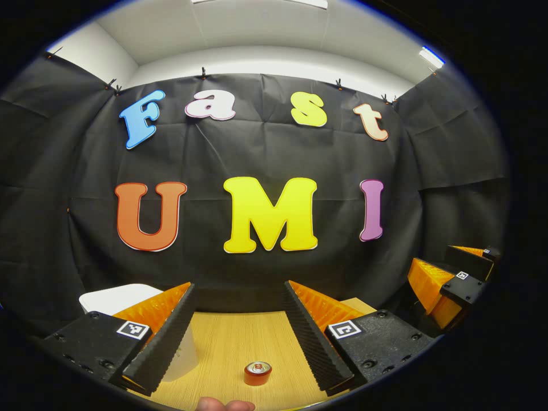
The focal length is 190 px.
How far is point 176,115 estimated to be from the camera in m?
0.634

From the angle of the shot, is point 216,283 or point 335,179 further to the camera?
point 335,179

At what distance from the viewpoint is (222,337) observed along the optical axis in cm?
46.3

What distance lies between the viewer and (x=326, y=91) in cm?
80.3

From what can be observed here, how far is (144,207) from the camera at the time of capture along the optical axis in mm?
558

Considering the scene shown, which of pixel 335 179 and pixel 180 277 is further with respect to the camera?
pixel 335 179

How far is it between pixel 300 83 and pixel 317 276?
1074 mm

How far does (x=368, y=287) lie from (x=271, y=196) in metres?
0.691

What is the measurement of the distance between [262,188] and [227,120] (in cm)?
36.3

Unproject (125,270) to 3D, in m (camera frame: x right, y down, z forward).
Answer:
(-0.576, 0.298, 0.501)

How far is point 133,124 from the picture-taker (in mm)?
585

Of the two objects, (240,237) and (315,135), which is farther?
(315,135)

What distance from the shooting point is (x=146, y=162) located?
1.918ft

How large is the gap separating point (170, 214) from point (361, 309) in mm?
918

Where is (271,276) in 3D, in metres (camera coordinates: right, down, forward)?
(-0.002, 0.295, 0.624)

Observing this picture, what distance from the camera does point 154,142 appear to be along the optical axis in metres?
0.599

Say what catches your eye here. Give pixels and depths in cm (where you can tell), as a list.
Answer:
- pop can (257, 373)
- white garbage bin (119, 298)
- wooden desktop (233, 343): 43.3 cm

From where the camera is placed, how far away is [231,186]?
2.066 feet
